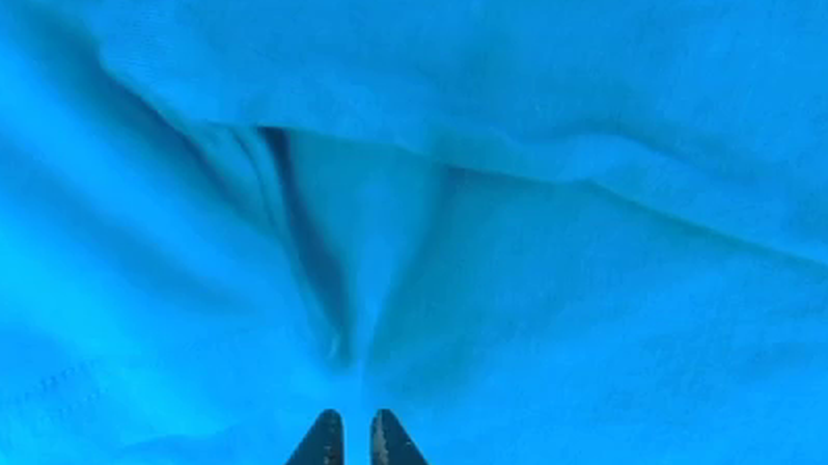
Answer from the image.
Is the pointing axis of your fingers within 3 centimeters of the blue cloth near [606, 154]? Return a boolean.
false

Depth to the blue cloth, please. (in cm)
14.0 centimeters

